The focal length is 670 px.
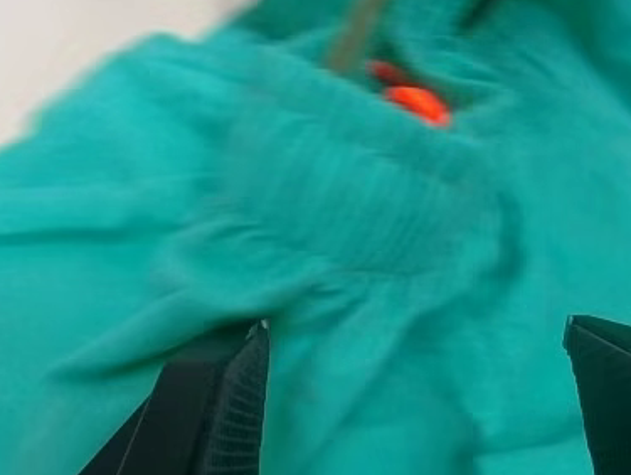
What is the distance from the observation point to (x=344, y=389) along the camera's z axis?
0.11 meters

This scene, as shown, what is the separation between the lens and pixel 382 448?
0.361ft

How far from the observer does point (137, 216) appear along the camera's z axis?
0.424 feet

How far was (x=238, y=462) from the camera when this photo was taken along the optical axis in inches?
3.04

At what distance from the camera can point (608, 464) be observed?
0.09 m

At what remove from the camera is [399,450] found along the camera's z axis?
111 mm

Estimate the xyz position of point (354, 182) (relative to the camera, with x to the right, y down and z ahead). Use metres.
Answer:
(0.007, -0.009, 0.112)

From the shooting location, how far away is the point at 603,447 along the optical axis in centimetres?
8.7

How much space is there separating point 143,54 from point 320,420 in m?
0.11

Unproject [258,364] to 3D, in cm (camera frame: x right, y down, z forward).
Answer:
(-0.8, 1.7, 8.9)

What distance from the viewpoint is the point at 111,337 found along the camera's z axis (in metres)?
0.11

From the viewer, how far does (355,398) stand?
10.9 centimetres

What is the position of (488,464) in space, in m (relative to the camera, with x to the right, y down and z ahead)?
(0.031, 0.040, 0.114)
